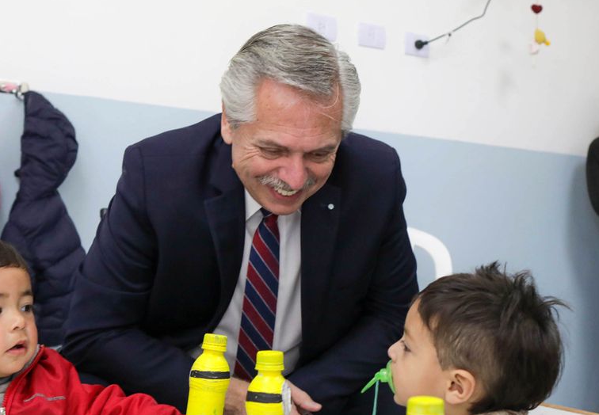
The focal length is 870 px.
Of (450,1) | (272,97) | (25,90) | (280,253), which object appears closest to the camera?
(272,97)

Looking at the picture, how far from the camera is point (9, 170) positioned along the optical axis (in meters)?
2.50

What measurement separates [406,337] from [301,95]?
0.38m

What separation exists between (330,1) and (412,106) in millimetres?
520

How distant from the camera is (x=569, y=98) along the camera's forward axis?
12.6 ft

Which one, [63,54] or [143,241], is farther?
[63,54]

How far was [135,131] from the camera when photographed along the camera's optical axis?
8.81ft

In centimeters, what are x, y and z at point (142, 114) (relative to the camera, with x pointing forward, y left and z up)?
(269, 46, 28)

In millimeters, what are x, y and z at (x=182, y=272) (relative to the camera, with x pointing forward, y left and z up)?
(1481, 190, -106)

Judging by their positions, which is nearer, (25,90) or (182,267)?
(182,267)

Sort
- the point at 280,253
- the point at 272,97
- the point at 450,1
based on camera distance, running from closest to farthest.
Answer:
the point at 272,97
the point at 280,253
the point at 450,1

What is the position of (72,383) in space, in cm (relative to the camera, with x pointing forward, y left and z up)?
(136, 33, -26)

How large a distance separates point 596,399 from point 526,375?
299 cm

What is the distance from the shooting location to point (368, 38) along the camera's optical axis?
3.16 m

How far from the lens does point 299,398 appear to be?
4.07 ft

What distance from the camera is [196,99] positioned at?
280 cm

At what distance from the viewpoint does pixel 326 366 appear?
1522 mm

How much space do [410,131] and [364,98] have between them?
9.5 inches

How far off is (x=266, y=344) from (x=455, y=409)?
17.9 inches

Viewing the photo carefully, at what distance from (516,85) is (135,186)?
2.51m

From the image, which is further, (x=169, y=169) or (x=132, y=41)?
(x=132, y=41)

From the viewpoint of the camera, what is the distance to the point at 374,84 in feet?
10.5

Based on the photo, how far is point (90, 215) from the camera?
105 inches
